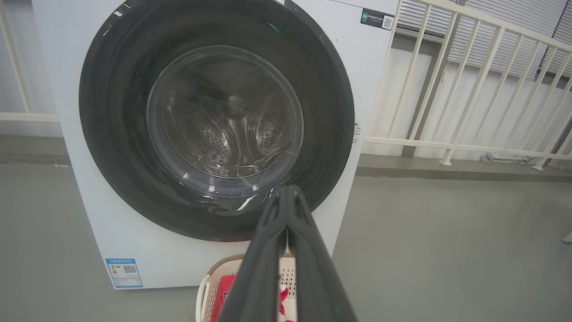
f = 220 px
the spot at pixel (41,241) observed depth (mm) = 676
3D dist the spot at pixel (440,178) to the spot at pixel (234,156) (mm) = 1595
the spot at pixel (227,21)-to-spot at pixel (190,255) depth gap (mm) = 203
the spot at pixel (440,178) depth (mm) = 1518
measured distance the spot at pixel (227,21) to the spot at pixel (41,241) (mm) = 934
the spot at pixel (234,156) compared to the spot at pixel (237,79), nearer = spot at pixel (237,79)
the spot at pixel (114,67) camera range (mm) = 337
